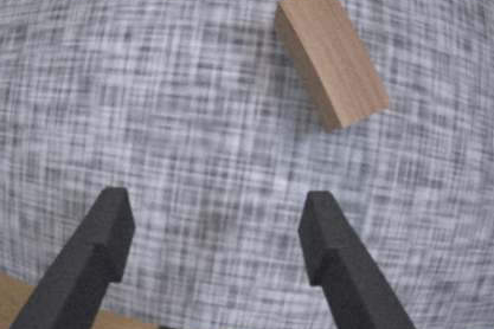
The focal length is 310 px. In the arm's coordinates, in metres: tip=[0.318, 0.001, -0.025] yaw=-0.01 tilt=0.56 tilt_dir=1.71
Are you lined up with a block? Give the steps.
Block: at (329, 58)
Where the gripper would land: (227, 188)
Error right in the image: about 0.057 m
Error up in the image: about 0.077 m
Image right, in the arm's axes = (cos(yaw), sin(yaw)) = (cos(-0.01), sin(-0.01)) = (1.000, -0.010)
Image up, in the arm's axes = (-sin(yaw), cos(yaw)) = (0.010, 1.000)
Move = error right * image right + error up * image up = 0.057 * (1.000, -0.010) + 0.077 * (0.010, 1.000) = (0.058, 0.076) m
Target = tip + move = (0.318, 0.001) + (0.058, 0.076) = (0.376, 0.077) m
Distance to move = sqrt(0.058^2 + 0.076^2) = 0.096 m
Lined up (within 0.02 m)? 0.096 >= 0.02, so no
